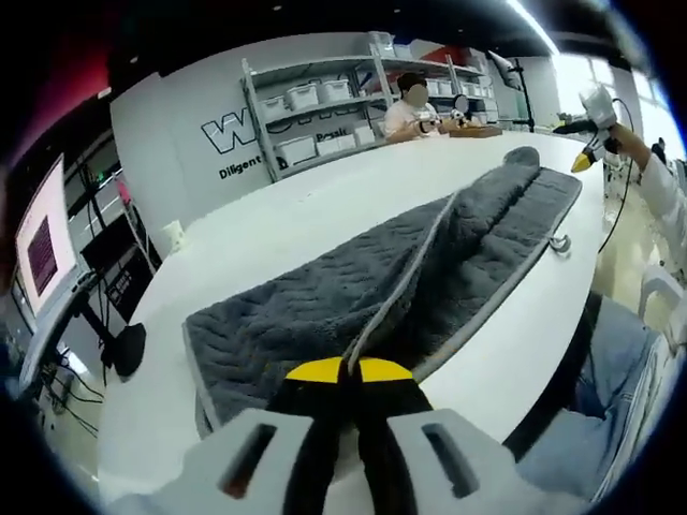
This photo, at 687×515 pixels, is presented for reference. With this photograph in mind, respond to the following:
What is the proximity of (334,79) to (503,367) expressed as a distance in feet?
11.156

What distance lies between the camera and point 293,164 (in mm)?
2266

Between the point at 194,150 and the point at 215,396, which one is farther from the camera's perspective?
the point at 194,150

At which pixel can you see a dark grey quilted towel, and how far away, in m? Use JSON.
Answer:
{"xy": [311, 300], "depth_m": 0.197}

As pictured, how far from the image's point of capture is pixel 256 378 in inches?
5.36

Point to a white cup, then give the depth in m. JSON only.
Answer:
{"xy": [175, 234], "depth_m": 0.538}

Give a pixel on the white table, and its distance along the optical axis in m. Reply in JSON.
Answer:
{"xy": [268, 225], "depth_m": 0.460}

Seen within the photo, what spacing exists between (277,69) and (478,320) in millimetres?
2538

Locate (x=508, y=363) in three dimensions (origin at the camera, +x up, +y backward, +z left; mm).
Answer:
(-67, -105, -101)

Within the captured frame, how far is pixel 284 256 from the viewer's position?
310 mm

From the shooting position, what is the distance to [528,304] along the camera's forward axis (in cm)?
13.4

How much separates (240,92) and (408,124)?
81.88 inches

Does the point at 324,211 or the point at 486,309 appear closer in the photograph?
the point at 486,309

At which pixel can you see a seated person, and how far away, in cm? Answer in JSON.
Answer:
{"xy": [413, 113], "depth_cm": 139.1}

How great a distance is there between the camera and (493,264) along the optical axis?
177mm

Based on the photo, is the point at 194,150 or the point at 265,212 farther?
the point at 194,150

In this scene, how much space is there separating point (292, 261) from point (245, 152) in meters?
2.634

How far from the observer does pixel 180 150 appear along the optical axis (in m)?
1.859

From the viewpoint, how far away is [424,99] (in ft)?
4.392

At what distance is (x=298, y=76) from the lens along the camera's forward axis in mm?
2083

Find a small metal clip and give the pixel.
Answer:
(558, 245)

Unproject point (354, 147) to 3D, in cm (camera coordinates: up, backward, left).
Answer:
(128.2, -242.0, -7.9)
